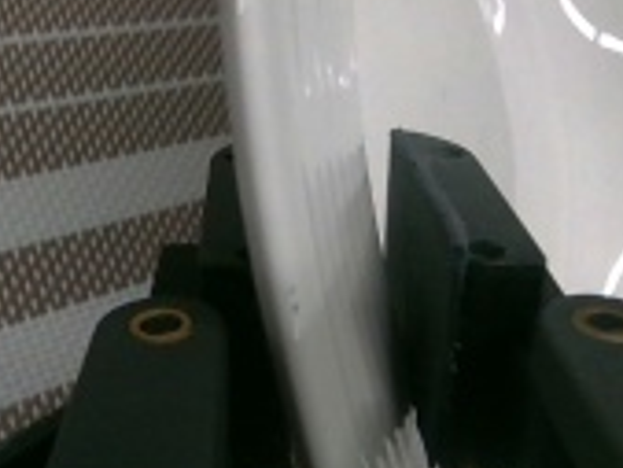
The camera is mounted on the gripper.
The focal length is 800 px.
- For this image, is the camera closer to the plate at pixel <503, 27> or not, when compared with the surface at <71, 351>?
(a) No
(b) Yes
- (a)
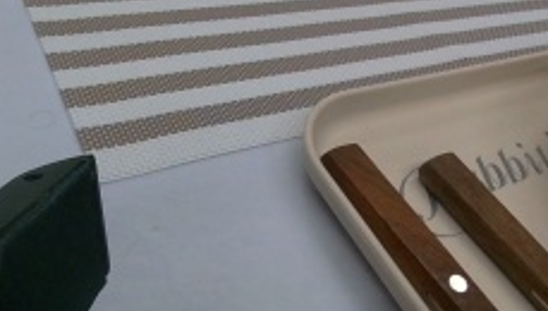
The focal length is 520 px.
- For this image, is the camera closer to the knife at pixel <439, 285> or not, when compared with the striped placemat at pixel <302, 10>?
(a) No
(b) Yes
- (b)
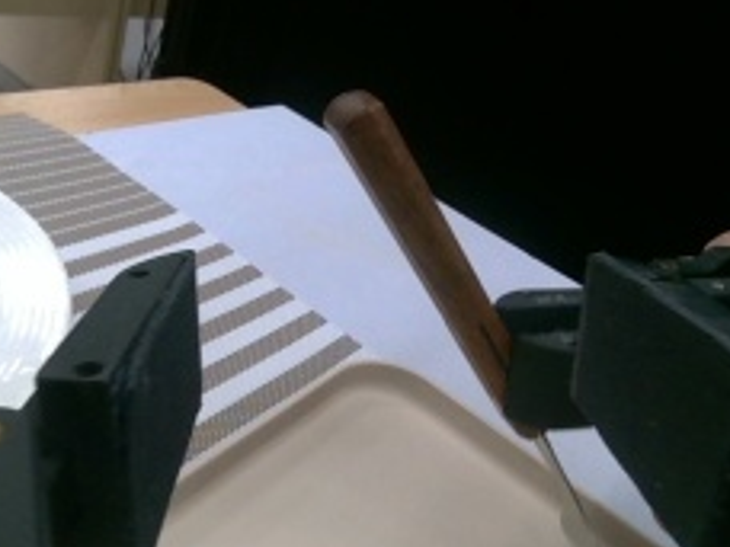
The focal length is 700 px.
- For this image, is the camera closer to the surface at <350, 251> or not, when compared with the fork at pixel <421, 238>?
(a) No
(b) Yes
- (a)
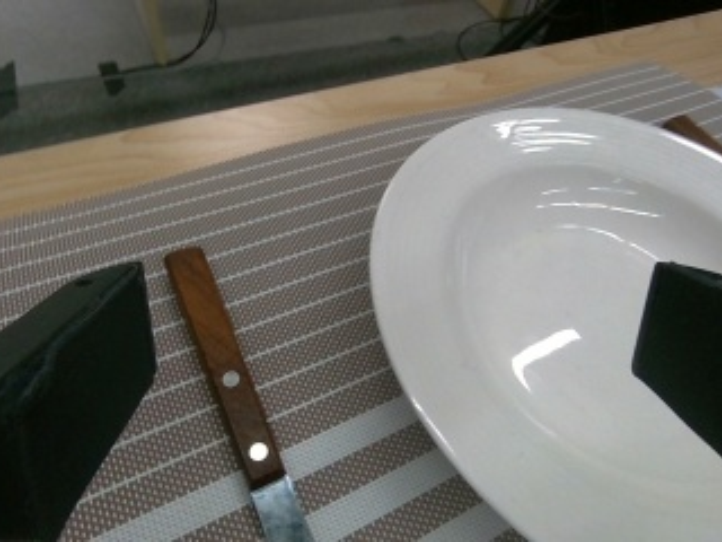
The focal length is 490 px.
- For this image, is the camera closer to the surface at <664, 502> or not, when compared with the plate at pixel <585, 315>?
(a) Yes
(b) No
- (a)
